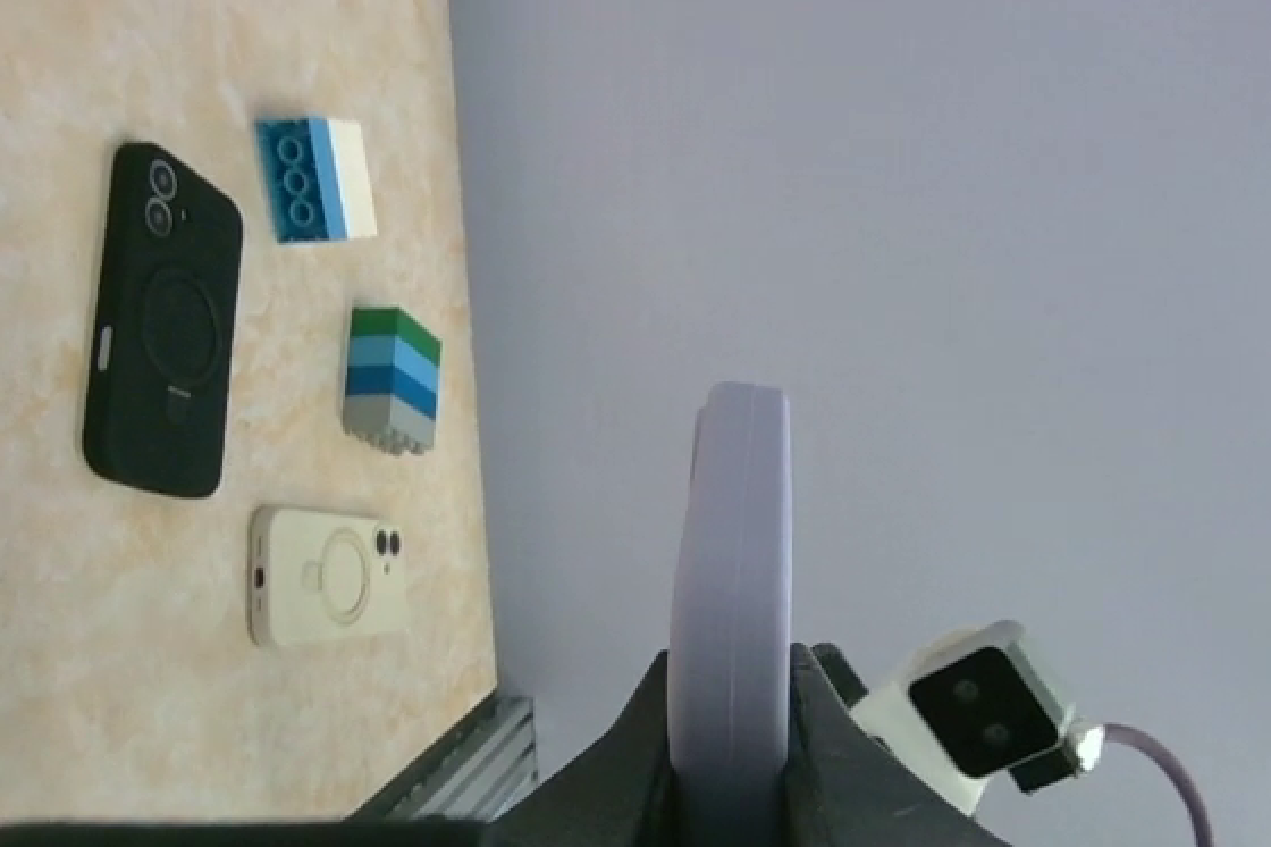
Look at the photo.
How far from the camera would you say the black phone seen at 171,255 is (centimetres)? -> 44.0 cm
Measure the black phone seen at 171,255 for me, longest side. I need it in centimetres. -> 15.0 cm
